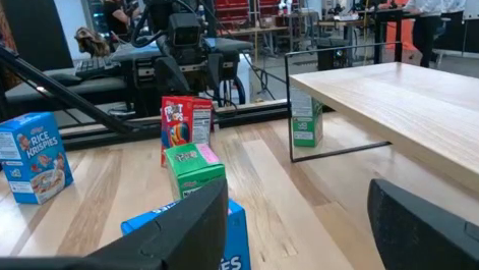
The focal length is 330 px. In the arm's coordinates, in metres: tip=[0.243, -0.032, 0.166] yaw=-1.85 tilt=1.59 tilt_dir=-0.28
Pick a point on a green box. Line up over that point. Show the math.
Green box: pixel (196, 167)
Where the gripper would land: below the image
Gap right in the image ≈ -0.081 m
Gap up in the image ≈ 0.173 m
Image right, in the arm's axes = (cos(yaw), sin(yaw)) = (cos(-1.85), sin(-1.85)) = (-0.276, -0.961)
Image up, in the arm's axes = (-sin(yaw), cos(yaw)) = (0.961, -0.276)
Move = gap right × image right + gap up × image up = -0.081 × (-0.276, -0.961) + 0.173 × (0.961, -0.276) = (0.189, 0.030) m
Target = tip + move = (0.243, -0.032) + (0.189, 0.030) = (0.432, -0.002) m
Distance to move = √(0.189² + 0.030²) = 0.191 m
Lined up before the move (within 0.02 m)? 0.191 ≥ 0.02, so no
